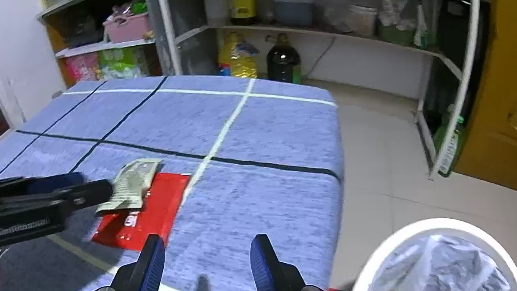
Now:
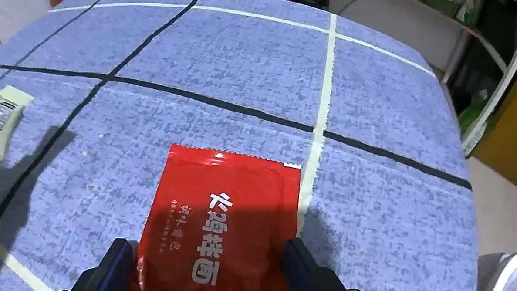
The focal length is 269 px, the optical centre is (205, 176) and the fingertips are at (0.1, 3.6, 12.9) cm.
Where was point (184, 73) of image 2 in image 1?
[141, 136]
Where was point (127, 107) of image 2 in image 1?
[108, 156]
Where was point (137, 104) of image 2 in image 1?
[114, 154]
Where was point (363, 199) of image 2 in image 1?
[225, 188]
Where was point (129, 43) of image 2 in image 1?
[114, 119]
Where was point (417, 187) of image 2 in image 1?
[272, 178]
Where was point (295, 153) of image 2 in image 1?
[189, 169]
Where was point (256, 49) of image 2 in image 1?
[187, 116]
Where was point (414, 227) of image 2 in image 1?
[262, 200]
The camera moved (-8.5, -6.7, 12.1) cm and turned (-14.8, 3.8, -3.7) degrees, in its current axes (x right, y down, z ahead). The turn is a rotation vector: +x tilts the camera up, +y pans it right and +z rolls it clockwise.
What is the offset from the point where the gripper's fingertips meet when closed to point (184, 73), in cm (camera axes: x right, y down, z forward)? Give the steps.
Match in image 1: (141, 136)
Lens distortion: small
With the camera's turn undone = (141, 136) rotated by (14.8, -3.8, 3.7) degrees = (121, 54)
Shift in x = 121 - 184 = -63 px
Pixels from centre = 121 - 205 = -84 px
Depth = (focal length · move right - pixels from centre · move ahead) / shift = (269 · (-8.5) - (-84) · 12.1) / (-63) = (-2286.5 - (-1016.4)) / (-63) = -1270.1 / (-63) = 20.2 cm
Right of the camera ≈ -1.7 cm
Down from the camera ≈ -8.2 cm
Offset = (right, down, depth) - fingertips = (-1.7, -8.2, 20.2) - (0.1, 3.6, 12.9) = (-1.8, -11.8, 7.3) cm
If I closed now, would that point be between the fingertips? no
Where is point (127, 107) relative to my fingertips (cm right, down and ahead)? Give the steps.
Match in image 1: (108, 156)
Lens distortion: too large to triangulate
Depth ≈ 18.0 cm
Right of the camera ≈ -5.5 cm
Down from the camera ≈ -4.9 cm
Offset = (right, down, depth) - fingertips = (-5.5, -4.9, 18.0) - (0.1, 3.6, 12.9) = (-5.6, -8.5, 5.1) cm
If I closed now, would that point be between the fingertips? no
